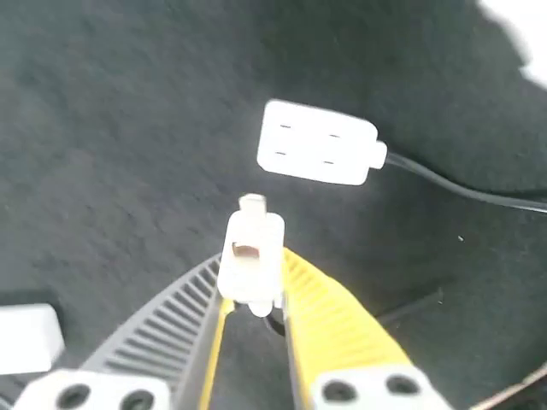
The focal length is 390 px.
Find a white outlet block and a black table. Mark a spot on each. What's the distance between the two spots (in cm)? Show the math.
White outlet block: at (316, 155), depth ≈ 17.2 cm
Black table: at (119, 127), depth ≈ 18.9 cm
Difference in the image plane ≈ 9.5 cm
Depth difference = 18.9 - 17.2 = 1.7 cm
Straight-line distance = √(difference in the image plane² + depth difference²) = √(9.5² + 1.7²) = 9.7 cm
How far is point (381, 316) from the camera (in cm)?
21.8
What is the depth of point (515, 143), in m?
0.186
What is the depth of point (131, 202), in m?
0.201
